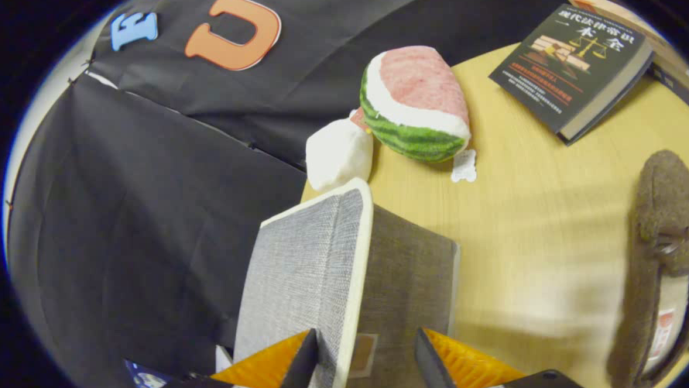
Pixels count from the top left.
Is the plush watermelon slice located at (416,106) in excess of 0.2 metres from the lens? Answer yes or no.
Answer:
yes
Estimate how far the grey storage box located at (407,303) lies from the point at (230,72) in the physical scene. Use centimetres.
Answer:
86.2 centimetres
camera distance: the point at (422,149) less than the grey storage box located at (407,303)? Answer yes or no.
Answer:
no
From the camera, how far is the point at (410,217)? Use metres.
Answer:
0.352 metres
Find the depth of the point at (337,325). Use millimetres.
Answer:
113 millimetres
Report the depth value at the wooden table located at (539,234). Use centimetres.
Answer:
19.4 centimetres
